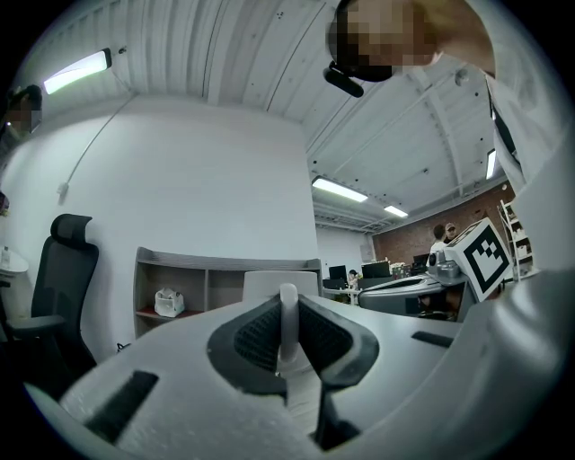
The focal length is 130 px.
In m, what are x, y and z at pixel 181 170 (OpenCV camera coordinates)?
(-0.658, -0.363, 0.670)

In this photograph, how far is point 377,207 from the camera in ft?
11.120

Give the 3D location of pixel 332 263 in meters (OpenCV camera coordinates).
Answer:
(1.299, 1.009, 3.768)

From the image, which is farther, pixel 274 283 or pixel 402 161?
pixel 402 161

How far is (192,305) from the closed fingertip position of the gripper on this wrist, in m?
0.671

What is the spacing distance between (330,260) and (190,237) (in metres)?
3.694

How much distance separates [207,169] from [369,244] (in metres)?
5.476

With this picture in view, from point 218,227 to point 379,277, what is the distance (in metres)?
2.669

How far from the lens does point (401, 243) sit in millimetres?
3902

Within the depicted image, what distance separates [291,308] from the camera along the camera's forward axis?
0.317 feet

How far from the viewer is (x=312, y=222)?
963mm

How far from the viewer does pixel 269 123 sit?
1.152 meters

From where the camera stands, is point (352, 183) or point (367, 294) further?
point (352, 183)

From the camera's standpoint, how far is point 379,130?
1378 mm

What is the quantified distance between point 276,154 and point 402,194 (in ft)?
11.255

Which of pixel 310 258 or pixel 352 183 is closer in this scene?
pixel 310 258

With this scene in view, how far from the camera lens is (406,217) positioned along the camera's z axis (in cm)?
374.9

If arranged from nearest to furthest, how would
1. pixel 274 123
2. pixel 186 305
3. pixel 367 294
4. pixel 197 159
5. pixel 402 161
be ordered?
pixel 367 294 < pixel 186 305 < pixel 197 159 < pixel 274 123 < pixel 402 161

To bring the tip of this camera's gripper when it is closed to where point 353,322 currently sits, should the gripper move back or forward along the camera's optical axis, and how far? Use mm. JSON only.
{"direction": "back", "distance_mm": 50}

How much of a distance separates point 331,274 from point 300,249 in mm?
2790

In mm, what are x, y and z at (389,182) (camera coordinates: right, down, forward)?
(2155, -985, 2415)

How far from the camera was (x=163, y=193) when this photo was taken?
590mm

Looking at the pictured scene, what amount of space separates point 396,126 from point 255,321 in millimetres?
2391

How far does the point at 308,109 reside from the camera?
1.243m

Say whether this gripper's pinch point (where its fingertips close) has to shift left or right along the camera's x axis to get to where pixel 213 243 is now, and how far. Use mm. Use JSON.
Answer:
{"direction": "left", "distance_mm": 394}

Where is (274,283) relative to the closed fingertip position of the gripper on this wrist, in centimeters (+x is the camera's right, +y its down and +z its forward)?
(-2.0, -0.6, 0.3)

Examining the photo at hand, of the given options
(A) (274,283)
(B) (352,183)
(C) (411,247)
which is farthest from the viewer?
(C) (411,247)
